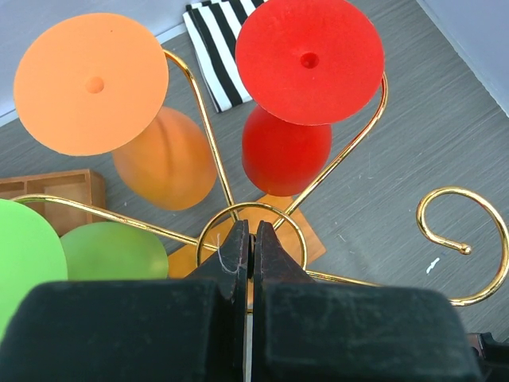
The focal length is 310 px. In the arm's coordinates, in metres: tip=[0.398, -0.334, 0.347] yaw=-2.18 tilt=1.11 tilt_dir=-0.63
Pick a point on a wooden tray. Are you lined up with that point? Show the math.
Wooden tray: pixel (82, 186)
Going straight down, the gripper lands at: (240, 251)
Gap right in the picture ≈ -0.241 m
Gap up in the picture ≈ 0.093 m
Picture right, in the arm's axes = (cos(yaw), sin(yaw)) = (cos(-2.18), sin(-2.18)) = (-0.572, -0.820)
Picture up, in the arm's axes = (-sin(yaw), cos(yaw)) = (0.820, -0.572)
Move = gap right * picture right + gap up * picture up = -0.241 * (-0.572, -0.820) + 0.093 * (0.820, -0.572) = (0.214, 0.144) m
Target = tip + move = (0.398, -0.334) + (0.214, 0.144) = (0.612, -0.190) m
Distance to move = sqrt(0.214^2 + 0.144^2) = 0.258 m
Lined up (within 0.02 m)? 0.258 >= 0.02, so no
